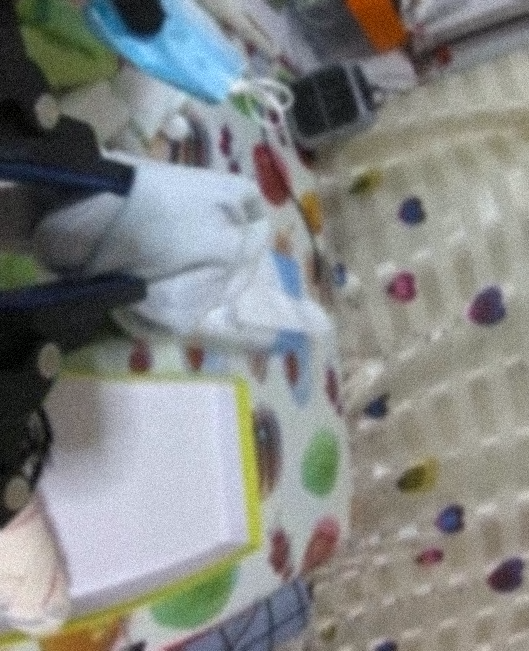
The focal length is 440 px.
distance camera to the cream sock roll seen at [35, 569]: 6.6 in.
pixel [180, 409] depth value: 13.4 in.
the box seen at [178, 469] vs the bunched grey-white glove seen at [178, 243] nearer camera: The bunched grey-white glove.
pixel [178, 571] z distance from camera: 11.4 in.
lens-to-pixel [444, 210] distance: 25.5 in.
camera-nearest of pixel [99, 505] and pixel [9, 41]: Pixel [9, 41].
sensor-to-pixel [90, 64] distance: 10.2 in.
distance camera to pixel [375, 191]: 28.0 in.
